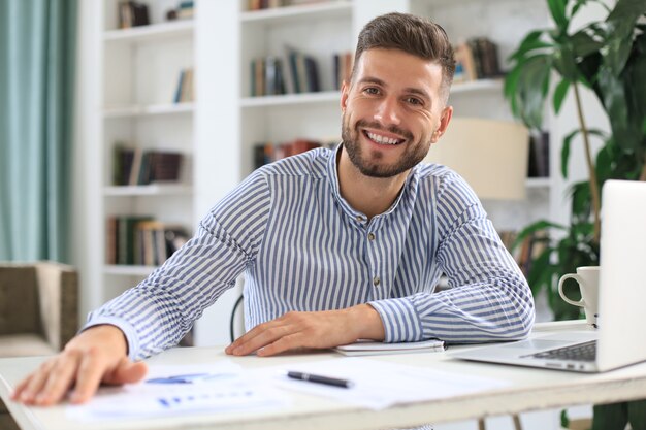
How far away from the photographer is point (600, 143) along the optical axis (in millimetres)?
3523

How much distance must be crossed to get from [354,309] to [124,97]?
168 inches

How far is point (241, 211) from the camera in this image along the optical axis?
166 centimetres

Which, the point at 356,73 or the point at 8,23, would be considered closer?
the point at 356,73

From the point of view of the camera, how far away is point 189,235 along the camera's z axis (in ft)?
16.7

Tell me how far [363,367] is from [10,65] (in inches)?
174

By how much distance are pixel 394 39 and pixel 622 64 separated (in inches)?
45.8

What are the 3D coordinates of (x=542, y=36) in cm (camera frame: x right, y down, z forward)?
(97, -79, 378)

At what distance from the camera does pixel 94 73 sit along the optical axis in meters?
5.28

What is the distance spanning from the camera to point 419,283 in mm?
1797

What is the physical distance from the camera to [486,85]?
3865 mm

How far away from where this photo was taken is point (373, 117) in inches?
66.9

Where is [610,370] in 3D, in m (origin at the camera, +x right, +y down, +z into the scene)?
(0.38, 0.21, 1.14)

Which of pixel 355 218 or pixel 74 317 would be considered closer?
pixel 355 218

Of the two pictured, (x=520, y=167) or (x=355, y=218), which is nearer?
(x=355, y=218)

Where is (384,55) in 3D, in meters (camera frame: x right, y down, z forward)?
(0.12, -0.31, 1.65)

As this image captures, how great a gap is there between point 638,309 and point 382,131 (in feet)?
2.24

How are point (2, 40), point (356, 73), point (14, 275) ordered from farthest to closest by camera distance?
1. point (2, 40)
2. point (14, 275)
3. point (356, 73)

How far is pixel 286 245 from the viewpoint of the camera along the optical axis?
5.62ft

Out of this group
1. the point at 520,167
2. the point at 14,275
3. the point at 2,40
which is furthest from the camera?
the point at 2,40

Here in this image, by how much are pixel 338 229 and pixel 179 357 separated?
558 mm

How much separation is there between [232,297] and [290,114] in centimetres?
106

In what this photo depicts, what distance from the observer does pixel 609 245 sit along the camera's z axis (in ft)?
3.60
